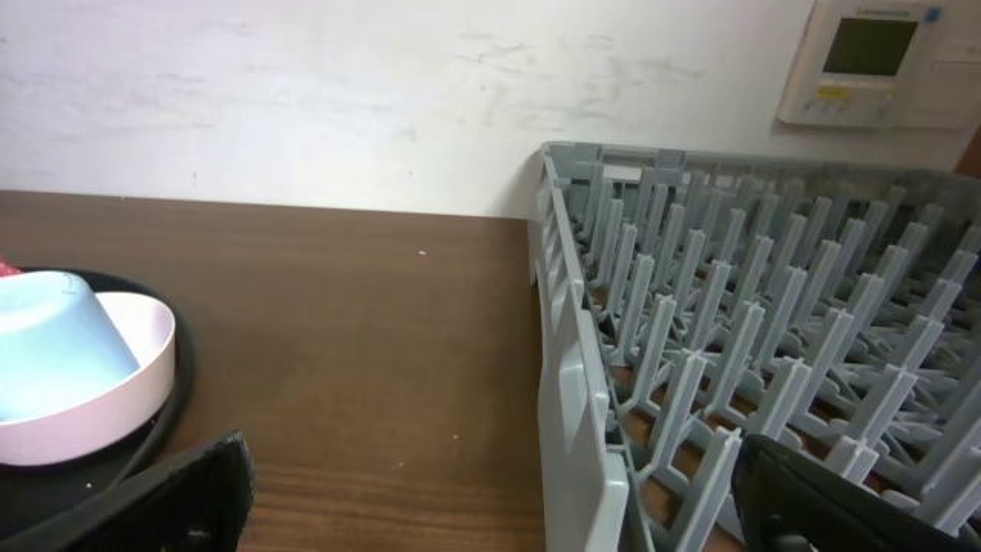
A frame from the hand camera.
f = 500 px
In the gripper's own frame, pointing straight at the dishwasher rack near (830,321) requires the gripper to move down.
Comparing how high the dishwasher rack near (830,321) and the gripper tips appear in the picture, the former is higher.
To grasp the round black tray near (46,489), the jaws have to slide left.
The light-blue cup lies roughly 28.3 centimeters from the fingertips.
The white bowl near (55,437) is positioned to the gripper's left.
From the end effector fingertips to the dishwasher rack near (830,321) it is 28.5 centimeters.
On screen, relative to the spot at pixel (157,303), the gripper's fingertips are lower.
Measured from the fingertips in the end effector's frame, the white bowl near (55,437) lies 22.8 centimeters left, 11.5 centimeters down and 12.7 centimeters forward.
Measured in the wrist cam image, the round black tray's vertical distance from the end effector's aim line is 14.5 centimeters down.
